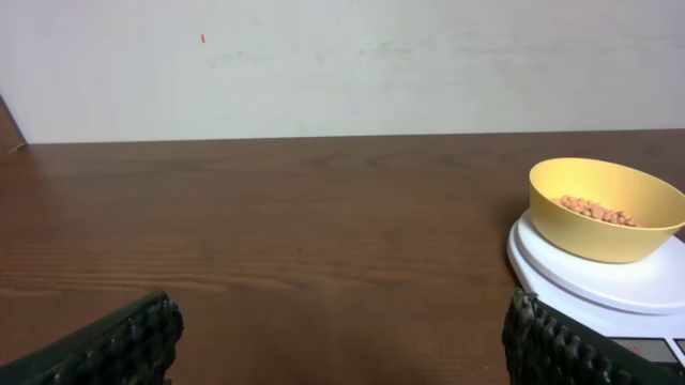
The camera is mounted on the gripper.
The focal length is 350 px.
How far laterally do the gripper fingers have to travel to be aligned with the pale yellow bowl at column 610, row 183? Answer in a sentence.
That's 25.7 centimeters right.
How far laterally do the gripper fingers have to travel to be aligned with the scale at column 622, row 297? Answer in a sentence.
That's 21.1 centimeters right.
Advance the TCP 27 centimeters along its approach direction: would it remain short of the scale? Reply YES or NO.
NO.
Robot, how far forward along the gripper's axis is the pale yellow bowl from your fingertips? Tell me briefly.
Something like 23.3 centimeters.
